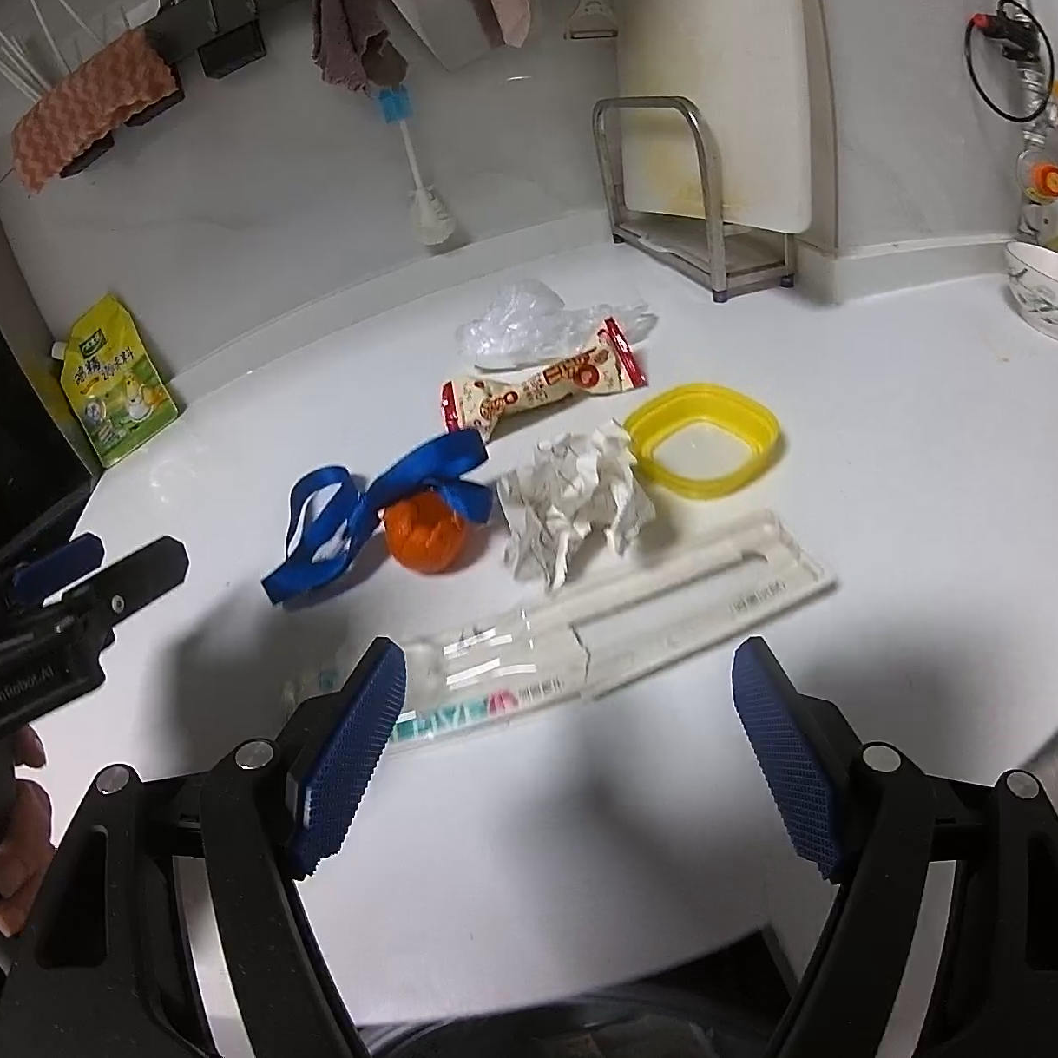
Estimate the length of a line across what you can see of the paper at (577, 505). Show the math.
Physical size ~ 5.5 cm
Edges: (508, 531), (639, 483)
Size in pixels = sqrt((639 - 508)**2 + (531 - 483)**2) = 140 px
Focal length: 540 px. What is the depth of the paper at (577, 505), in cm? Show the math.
Depth = focal length * physical size / size in pixels = 540 * 5.5 / 140 = 21.2 cm
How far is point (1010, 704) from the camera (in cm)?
14.5
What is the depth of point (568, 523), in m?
0.218
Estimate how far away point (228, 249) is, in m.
0.419
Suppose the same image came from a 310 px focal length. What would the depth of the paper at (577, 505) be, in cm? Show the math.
Depth = focal length * physical size / size in pixels = 310 * 5.5 / 140 = 12.2 cm
